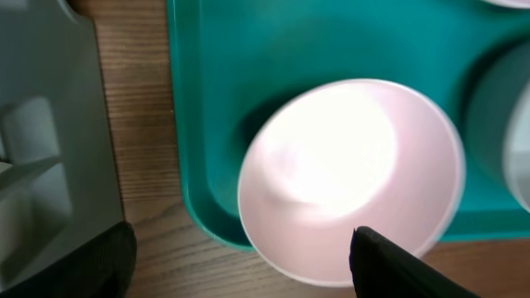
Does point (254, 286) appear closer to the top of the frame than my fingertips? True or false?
False.

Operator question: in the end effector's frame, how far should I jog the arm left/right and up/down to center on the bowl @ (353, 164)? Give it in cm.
Right by 6.9 cm, down by 2.9 cm.

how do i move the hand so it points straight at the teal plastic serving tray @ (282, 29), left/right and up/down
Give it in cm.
Right by 2.2 cm, up by 4.9 cm.

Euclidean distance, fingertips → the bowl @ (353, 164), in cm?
11.7 cm.

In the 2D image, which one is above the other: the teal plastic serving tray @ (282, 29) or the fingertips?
The teal plastic serving tray @ (282, 29).

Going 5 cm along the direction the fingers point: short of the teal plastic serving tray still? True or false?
True.

